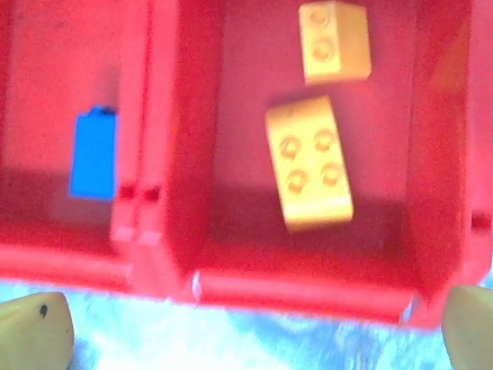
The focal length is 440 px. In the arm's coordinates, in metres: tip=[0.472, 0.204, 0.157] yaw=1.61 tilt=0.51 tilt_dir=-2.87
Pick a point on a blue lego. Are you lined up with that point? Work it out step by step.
Blue lego: pixel (95, 143)
Spot straight below the gripper: (288, 231)
Offset right in the picture ~ -0.088 m
Offset up in the picture ~ 0.043 m
Picture right, in the arm's axes = (cos(yaw), sin(yaw)) = (cos(1.61), sin(1.61)) = (-0.039, 0.999)
Picture up, in the arm's axes = (-sin(yaw), cos(yaw)) = (-0.999, -0.039)
Move = offset right * picture right + offset up * picture up = -0.088 * (-0.039, 0.999) + 0.043 * (-0.999, -0.039) = (-0.040, -0.090) m
Target = tip + move = (0.472, 0.204) + (-0.040, -0.090) = (0.432, 0.114) m
Length of the move = sqrt((-0.040)**2 + (-0.090)**2) = 0.098 m
Lined up (within 0.02 m)? 0.098 >= 0.02, so no
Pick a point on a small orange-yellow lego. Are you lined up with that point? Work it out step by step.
Small orange-yellow lego: pixel (302, 132)
Spot straight below the gripper: (288, 231)
Offset right in the picture ~ 0.008 m
Offset up in the picture ~ 0.048 m
Picture right, in the arm's axes = (cos(yaw), sin(yaw)) = (cos(1.61), sin(1.61)) = (-0.039, 0.999)
Picture up, in the arm's axes = (-sin(yaw), cos(yaw)) = (-0.999, -0.039)
Move = offset right * picture right + offset up * picture up = 0.008 * (-0.039, 0.999) + 0.048 * (-0.999, -0.039) = (-0.048, 0.006) m
Target = tip + move = (0.472, 0.204) + (-0.048, 0.006) = (0.424, 0.210) m
Length of the move = sqrt((-0.048)**2 + 0.006**2) = 0.048 m
Lined up (within 0.02 m)? 0.048 >= 0.02, so no
